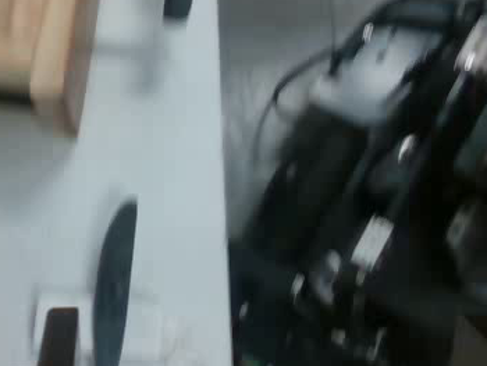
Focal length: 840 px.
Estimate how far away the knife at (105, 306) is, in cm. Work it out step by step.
Real size ~ 2.0 cm
Endpoints: (93, 305), (127, 309)
Size in the image = sqrt((127 - 93)**2 + (309 - 305)**2) = 34 px
Distance from the camera = focal length * real size / size in the image = 840 * 2.0 / 34 = 49.4 cm
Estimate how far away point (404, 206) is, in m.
0.786
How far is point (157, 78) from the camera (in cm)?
50.4
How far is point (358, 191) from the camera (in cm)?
83.5
